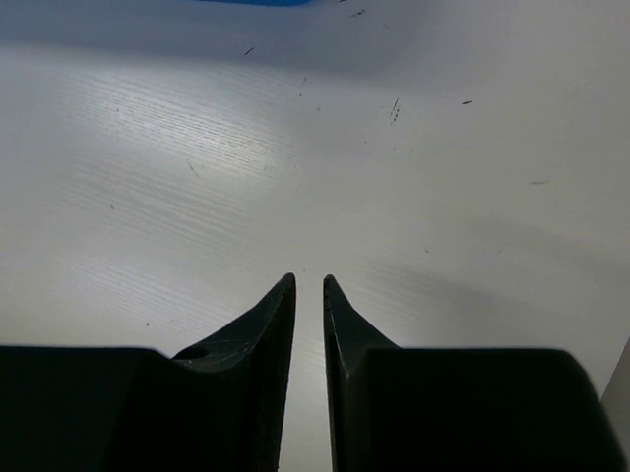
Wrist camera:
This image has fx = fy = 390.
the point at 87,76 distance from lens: 0.292 metres.
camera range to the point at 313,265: 0.302 metres.
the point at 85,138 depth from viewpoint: 0.298 metres.
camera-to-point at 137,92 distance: 0.292 metres.
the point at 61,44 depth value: 0.290 metres.
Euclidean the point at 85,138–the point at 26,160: 0.052 metres.
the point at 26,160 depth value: 0.302 metres.
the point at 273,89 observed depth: 0.288 metres.
